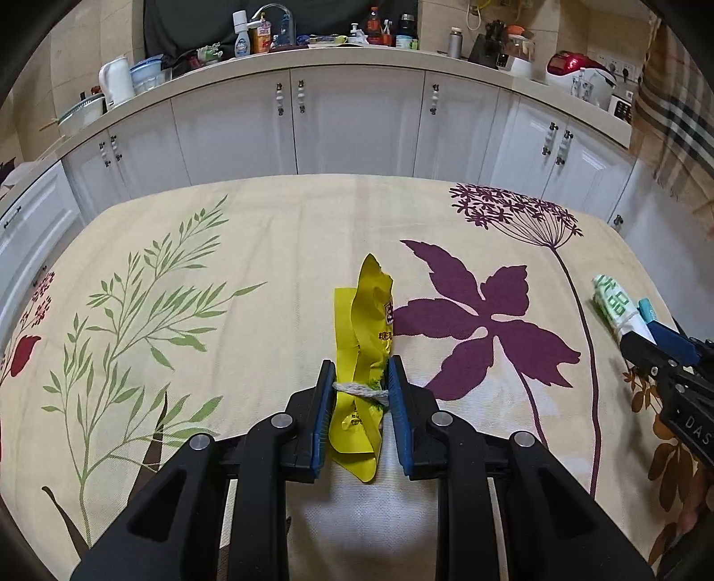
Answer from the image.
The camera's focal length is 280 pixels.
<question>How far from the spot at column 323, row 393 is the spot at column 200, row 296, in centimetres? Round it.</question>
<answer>12cm</answer>
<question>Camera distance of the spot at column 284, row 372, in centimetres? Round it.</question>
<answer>13cm</answer>
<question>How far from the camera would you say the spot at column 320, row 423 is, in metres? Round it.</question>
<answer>0.08m</answer>
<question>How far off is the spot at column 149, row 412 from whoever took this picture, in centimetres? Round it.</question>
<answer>10cm</answer>
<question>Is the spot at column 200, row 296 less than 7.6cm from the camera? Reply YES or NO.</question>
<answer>NO</answer>
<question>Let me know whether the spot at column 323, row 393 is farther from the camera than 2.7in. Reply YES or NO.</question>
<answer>YES</answer>
